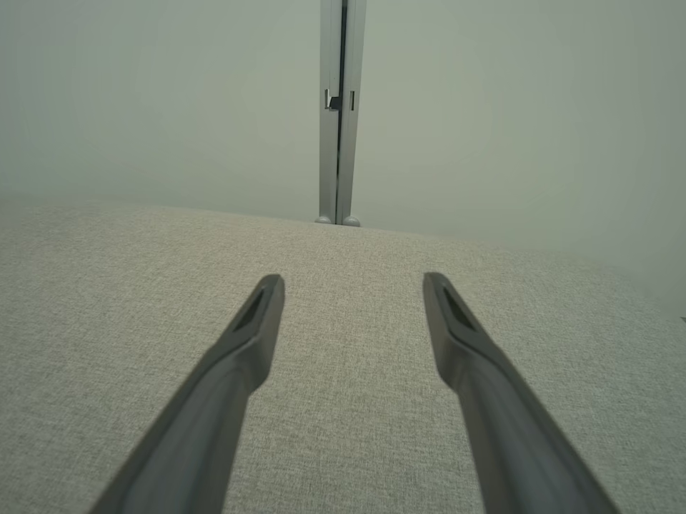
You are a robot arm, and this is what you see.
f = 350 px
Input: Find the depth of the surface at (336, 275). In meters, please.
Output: 0.334 meters
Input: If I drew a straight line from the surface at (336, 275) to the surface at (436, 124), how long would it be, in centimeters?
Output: 27.5 centimeters
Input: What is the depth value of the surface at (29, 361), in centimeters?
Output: 22.8 centimeters
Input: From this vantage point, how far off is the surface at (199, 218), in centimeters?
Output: 43.3 centimeters
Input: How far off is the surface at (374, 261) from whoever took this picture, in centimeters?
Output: 36.3 centimeters
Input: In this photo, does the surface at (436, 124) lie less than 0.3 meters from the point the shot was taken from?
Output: no
